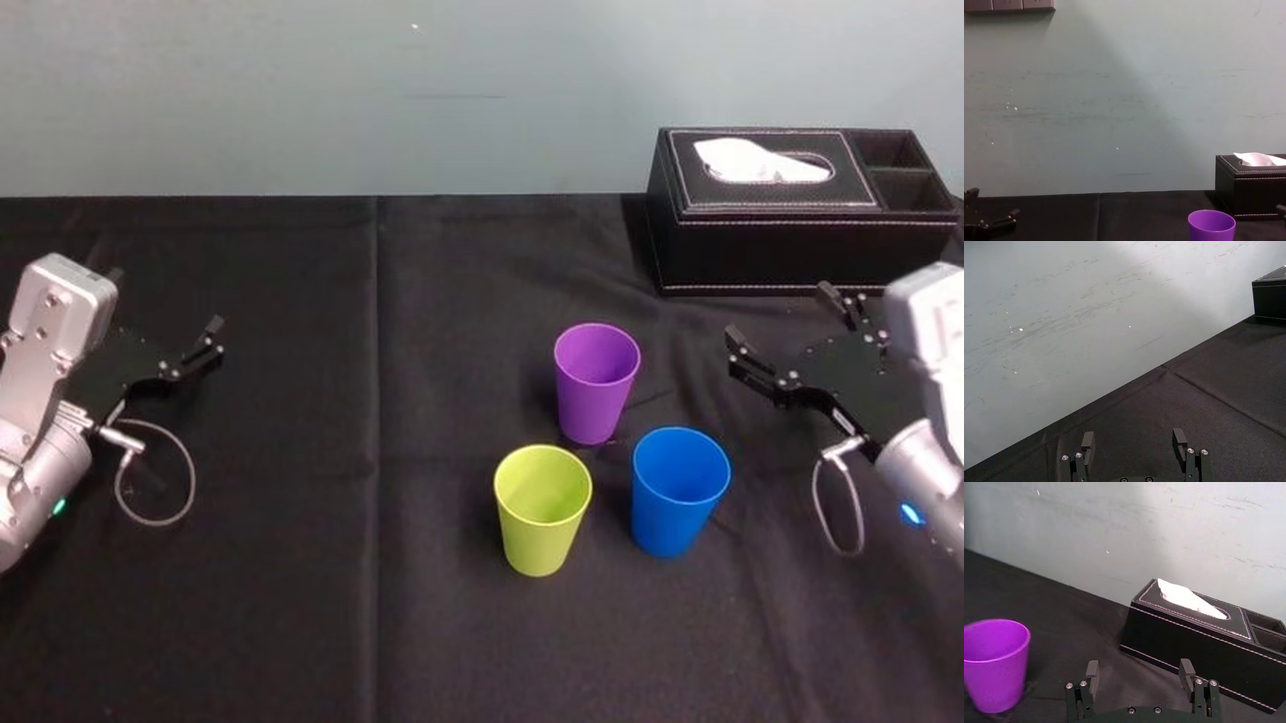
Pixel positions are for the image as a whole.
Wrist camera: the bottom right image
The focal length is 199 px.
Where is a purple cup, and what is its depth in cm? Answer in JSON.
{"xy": [995, 663], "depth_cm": 16.4}
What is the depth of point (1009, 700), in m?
0.203
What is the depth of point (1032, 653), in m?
0.284
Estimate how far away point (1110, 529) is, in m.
0.680
